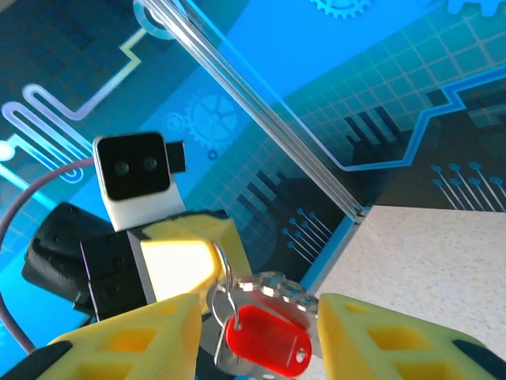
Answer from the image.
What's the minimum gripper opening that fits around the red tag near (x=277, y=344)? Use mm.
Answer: 18 mm.
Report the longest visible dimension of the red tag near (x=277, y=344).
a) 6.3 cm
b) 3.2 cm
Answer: b)
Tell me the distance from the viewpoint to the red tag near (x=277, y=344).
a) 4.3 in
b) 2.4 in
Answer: a)
